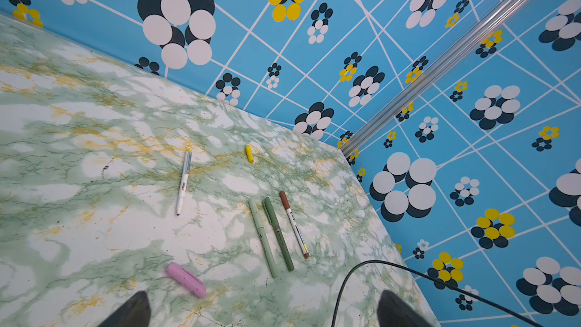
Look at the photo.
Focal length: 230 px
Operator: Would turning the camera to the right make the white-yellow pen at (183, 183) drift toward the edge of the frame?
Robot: yes
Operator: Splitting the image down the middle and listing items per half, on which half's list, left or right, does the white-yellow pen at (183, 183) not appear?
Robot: right
